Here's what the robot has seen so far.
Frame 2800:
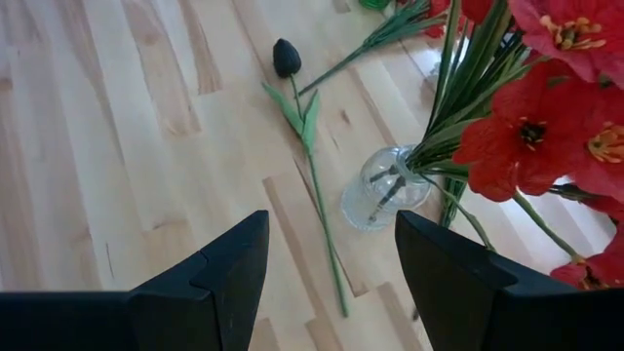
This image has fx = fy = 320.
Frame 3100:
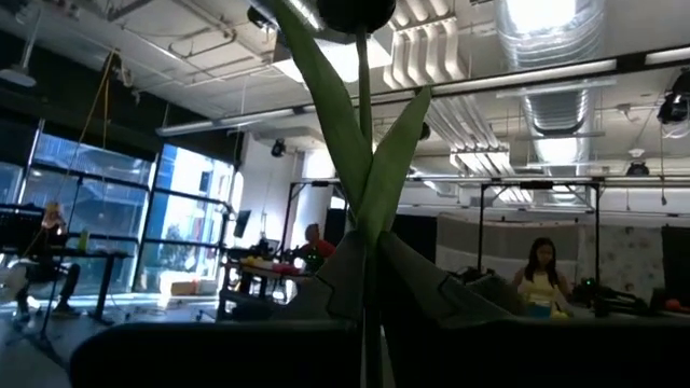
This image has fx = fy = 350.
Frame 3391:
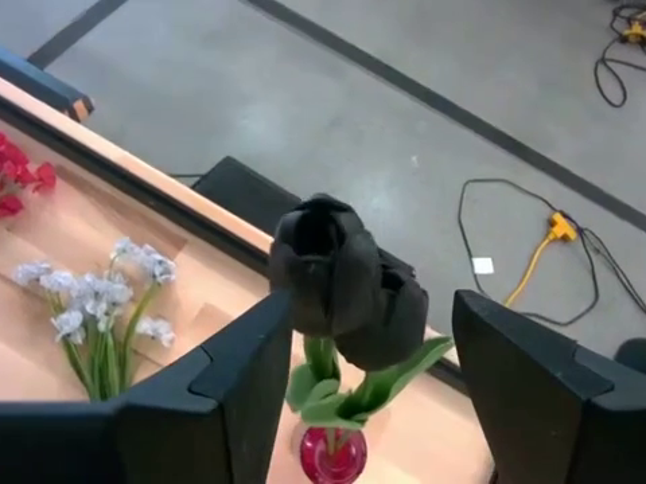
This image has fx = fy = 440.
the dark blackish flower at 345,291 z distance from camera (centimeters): 12.3
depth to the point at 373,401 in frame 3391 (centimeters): 21.1
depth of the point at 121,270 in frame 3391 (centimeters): 46.0
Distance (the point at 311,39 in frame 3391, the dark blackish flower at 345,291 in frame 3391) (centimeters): 176.3
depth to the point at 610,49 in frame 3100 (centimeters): 250.8
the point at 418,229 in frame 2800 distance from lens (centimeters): 9.0
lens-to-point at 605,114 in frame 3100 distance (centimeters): 375.9
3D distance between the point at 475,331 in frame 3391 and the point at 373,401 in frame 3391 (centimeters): 13.2
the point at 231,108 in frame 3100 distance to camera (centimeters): 476.7
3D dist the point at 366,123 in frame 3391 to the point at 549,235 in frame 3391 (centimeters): 76.6
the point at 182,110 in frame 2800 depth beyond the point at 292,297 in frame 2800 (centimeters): 5.7
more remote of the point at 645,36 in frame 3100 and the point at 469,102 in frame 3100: point at 469,102 in frame 3100
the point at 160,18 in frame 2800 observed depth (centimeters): 41.9
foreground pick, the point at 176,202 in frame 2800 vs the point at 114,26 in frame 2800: point at 176,202 in frame 2800
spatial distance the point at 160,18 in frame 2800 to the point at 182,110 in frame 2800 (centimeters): 14.8
